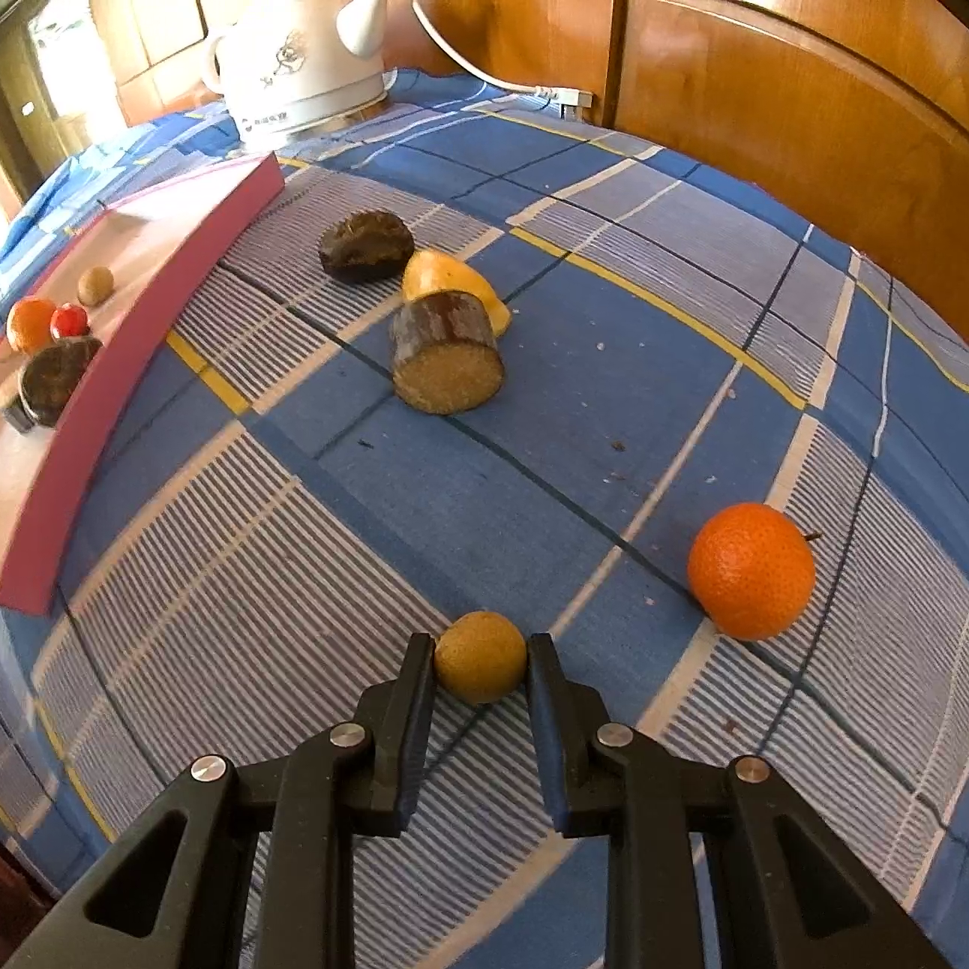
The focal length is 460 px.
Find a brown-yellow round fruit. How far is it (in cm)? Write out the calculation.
Position in the image: (482, 648)
Edge pixels: (450, 692), (512, 625)
Apparent size = √((512 - 450)² + (692 - 625)²) = 91 px
True size ≈ 2.3 cm
Depth = focal length × true size / apparent size = 460 × 2.3 / 91 = 11.6 cm
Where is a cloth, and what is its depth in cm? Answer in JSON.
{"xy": [699, 353], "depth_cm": 16.9}
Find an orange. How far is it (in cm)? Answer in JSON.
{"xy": [749, 556], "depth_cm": 10.5}
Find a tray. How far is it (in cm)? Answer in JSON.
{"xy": [182, 221], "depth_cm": 22.6}
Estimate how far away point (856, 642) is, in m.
0.122
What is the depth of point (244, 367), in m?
0.166
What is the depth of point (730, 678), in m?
0.121
